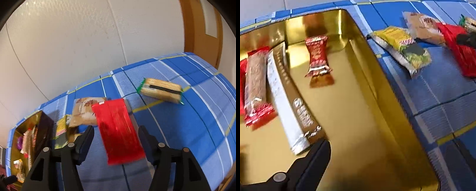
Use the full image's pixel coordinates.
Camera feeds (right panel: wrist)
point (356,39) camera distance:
25cm
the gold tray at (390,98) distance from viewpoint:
19cm
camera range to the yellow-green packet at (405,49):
24cm
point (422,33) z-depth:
27cm
